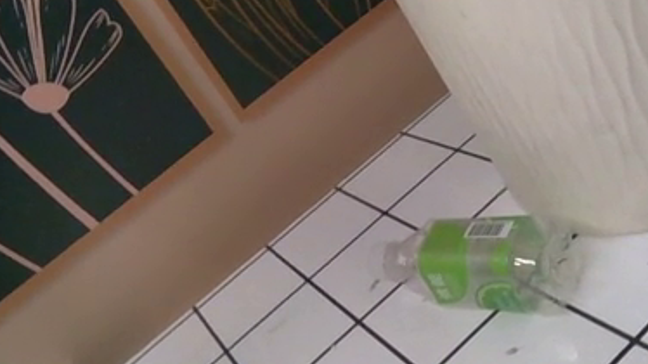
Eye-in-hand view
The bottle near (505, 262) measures 6.3 cm across.
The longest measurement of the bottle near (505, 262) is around 14.4 cm.
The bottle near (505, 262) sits 45.3 cm from the camera.
